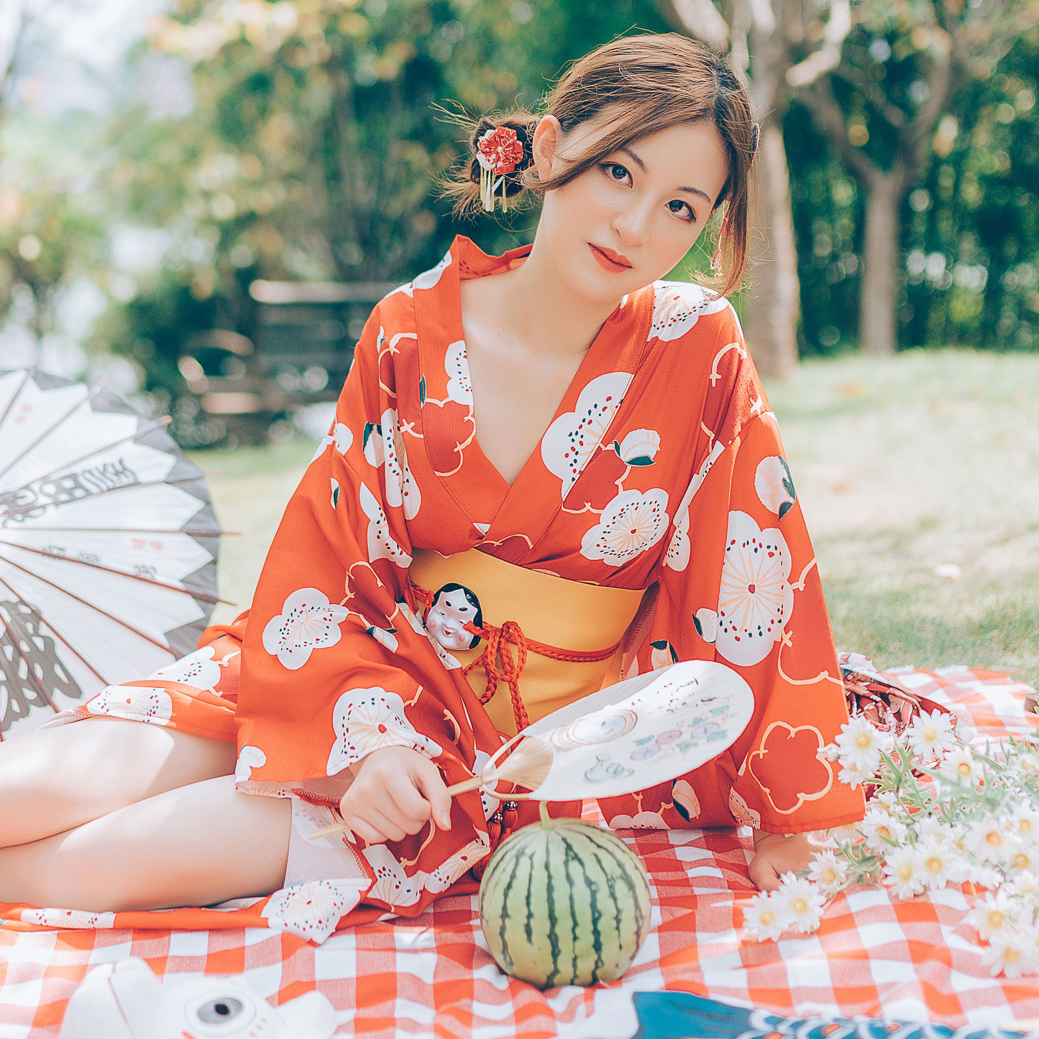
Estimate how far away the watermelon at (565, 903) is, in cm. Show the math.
Opposite edges: (479, 906), (650, 906)
True size ≈ 22.7 cm
Size in the image = 650 - 479 = 171 px
Focal length ≈ 1400 px
Distance = focal length · true size / size in the image = 1400 · 22.7 / 171 = 185.8 cm
